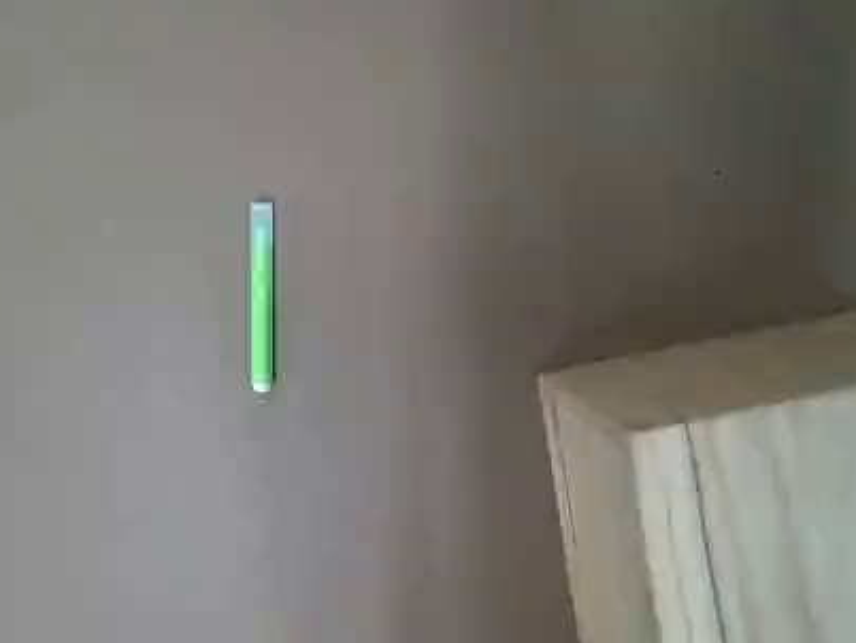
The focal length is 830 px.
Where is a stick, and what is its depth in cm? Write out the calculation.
Location: (265, 299)
Edge pixels: (261, 201), (261, 394)
Apparent size = 394 - 201 = 193 px
Real size ≈ 13.7 cm
Distance from the camera = focal length × real size / apparent size = 830 × 13.7 / 193 = 58.9 cm
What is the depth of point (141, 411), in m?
0.605
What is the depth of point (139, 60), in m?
0.561
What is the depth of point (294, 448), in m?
0.610
